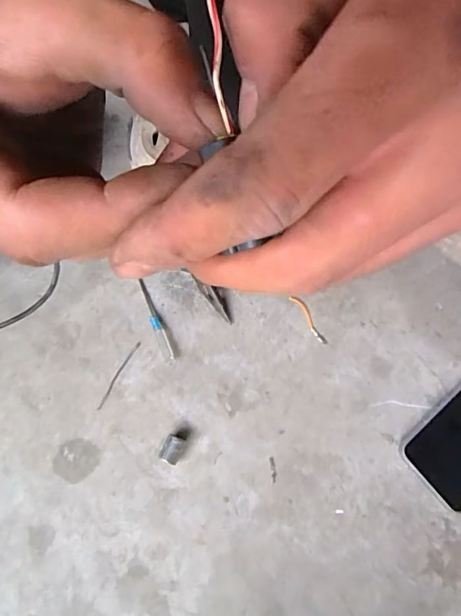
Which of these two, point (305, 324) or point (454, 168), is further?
point (305, 324)

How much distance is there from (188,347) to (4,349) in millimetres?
192

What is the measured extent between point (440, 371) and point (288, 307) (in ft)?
0.560

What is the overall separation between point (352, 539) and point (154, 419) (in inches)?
8.63

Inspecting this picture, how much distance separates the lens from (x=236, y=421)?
41.8 centimetres

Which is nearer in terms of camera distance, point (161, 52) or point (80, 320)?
point (161, 52)

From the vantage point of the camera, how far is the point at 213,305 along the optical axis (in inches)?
17.48

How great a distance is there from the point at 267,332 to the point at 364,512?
0.197m

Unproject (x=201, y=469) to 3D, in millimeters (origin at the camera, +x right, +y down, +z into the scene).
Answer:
(-28, 157, 406)

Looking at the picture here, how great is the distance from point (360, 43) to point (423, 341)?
426 mm

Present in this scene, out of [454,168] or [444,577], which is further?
[444,577]

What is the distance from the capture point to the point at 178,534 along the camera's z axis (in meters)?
0.390

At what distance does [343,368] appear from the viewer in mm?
434

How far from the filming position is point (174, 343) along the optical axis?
43.6cm

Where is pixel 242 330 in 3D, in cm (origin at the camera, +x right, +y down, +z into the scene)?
(1.3, 2.4, 44.4)

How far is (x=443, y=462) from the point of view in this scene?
0.399 meters

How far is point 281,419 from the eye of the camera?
1.375 ft

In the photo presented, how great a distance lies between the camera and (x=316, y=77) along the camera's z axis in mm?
74

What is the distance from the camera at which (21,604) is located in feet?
1.217

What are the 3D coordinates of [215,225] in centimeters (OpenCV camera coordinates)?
(-0.3, -1.7, 8.7)

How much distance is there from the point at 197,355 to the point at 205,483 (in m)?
0.124
